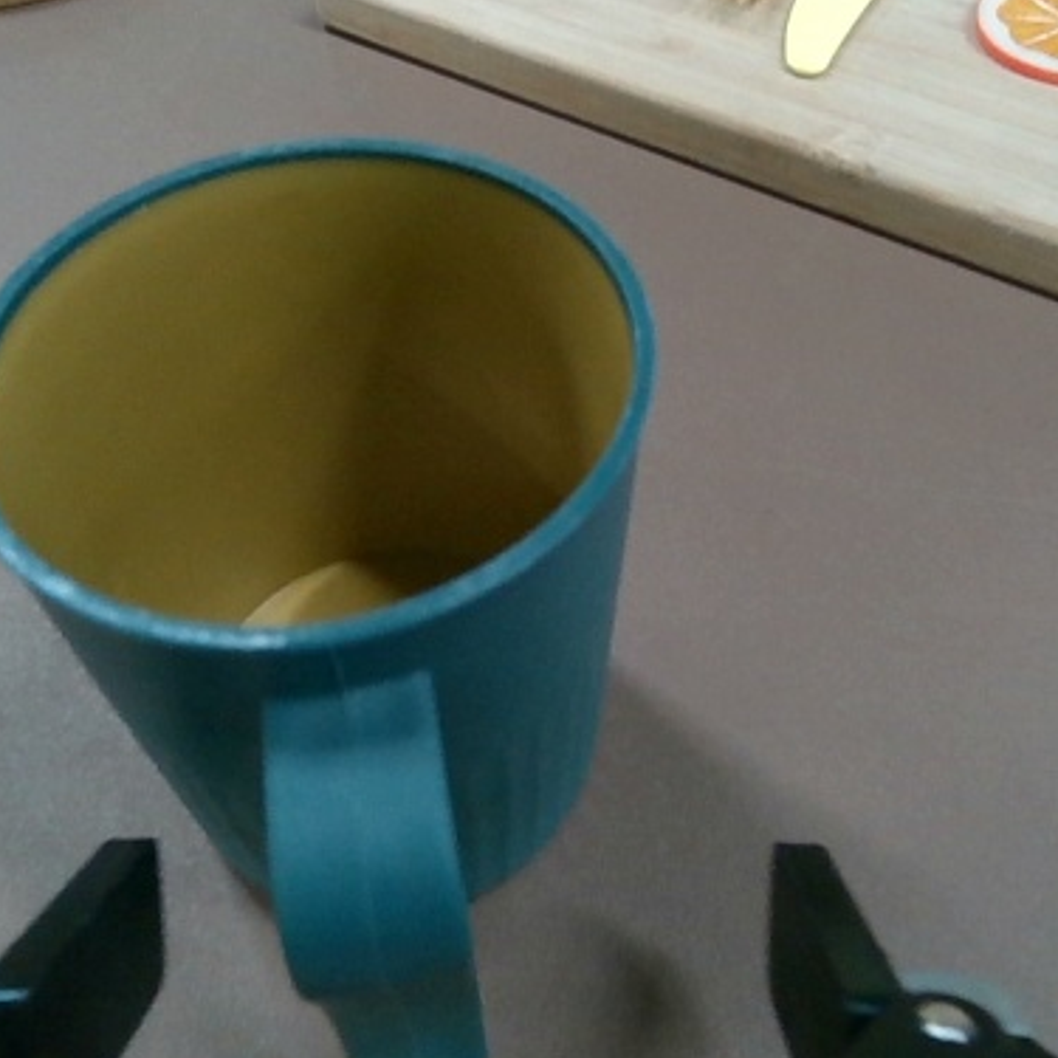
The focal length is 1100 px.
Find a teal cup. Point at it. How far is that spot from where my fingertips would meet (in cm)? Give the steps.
Where the fingertips would meet: pixel (465, 911), depth ≈ 16.4 cm
Teal cup: pixel (294, 421), depth ≈ 18.7 cm
Ahead = object depth - fingertip depth = 18.7 - 16.4 = 2.3 cm
Right of the fingertips ≈ -3.0 cm
Down from the fingertips ≈ -7.5 cm
Straight-line distance = √(ahead² + right² + down²) = √(2.3² + (-3.0)² + (-7.5)²) = 8.4 cm
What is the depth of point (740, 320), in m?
0.27
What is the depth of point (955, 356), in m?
0.26
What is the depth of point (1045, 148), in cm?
29.2
